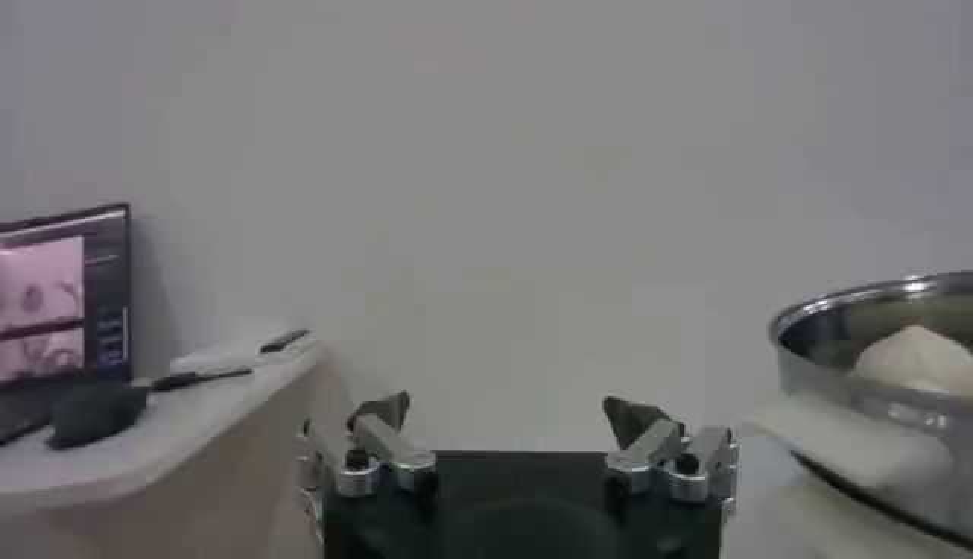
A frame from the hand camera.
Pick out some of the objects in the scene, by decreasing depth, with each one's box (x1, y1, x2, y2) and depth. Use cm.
1. laptop: [0, 204, 132, 445]; 65.6 cm
2. black computer mouse: [47, 383, 149, 450]; 45.5 cm
3. silver metal pot: [769, 272, 973, 544]; 40.3 cm

